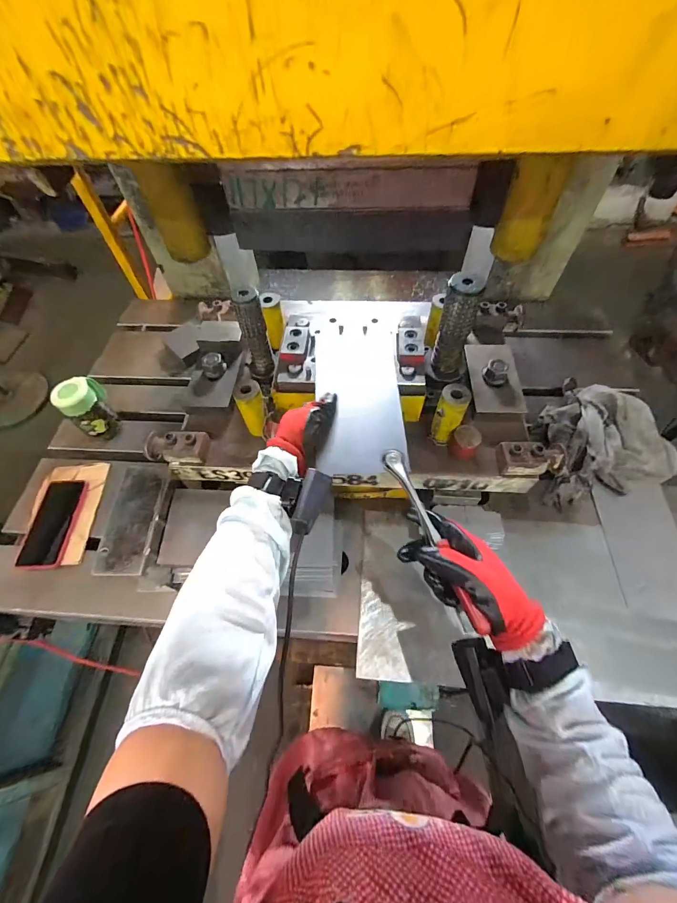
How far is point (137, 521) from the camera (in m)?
0.52
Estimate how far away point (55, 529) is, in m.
0.64
